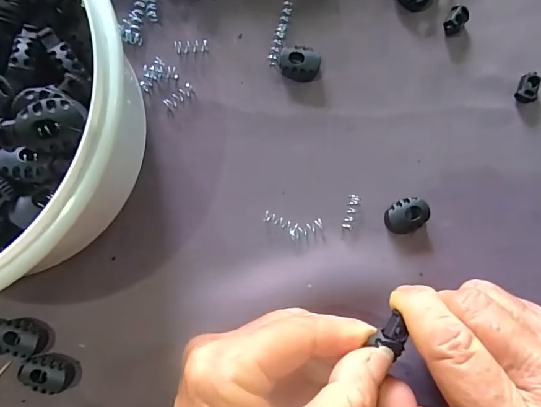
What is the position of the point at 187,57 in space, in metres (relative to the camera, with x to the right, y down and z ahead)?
(-0.045, -0.080, 0.216)

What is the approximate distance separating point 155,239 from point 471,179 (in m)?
0.170

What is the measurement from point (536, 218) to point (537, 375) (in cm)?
10.0

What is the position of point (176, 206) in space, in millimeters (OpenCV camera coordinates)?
(-50, 2, 207)

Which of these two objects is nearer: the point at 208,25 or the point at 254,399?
the point at 254,399

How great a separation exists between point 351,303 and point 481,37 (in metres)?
0.162

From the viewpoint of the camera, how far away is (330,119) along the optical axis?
0.701 feet

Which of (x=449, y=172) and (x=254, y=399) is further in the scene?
(x=449, y=172)

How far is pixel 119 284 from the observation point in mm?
207

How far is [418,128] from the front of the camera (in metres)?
0.210

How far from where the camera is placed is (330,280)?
19.9 centimetres

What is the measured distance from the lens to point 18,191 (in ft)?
0.470

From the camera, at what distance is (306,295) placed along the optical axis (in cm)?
19.6

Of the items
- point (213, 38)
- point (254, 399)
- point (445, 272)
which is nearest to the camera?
point (254, 399)

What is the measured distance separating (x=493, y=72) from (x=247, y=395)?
0.675 ft

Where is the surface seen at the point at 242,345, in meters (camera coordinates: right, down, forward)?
(-0.011, 0.053, 0.148)

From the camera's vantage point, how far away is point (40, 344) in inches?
7.77

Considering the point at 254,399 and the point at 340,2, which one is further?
the point at 340,2

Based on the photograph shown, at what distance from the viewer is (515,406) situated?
0.130 metres

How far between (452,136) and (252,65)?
11.5cm

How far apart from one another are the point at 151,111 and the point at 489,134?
0.184m

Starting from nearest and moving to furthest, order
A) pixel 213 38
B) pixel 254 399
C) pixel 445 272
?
pixel 254 399, pixel 445 272, pixel 213 38

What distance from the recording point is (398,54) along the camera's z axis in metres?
0.216
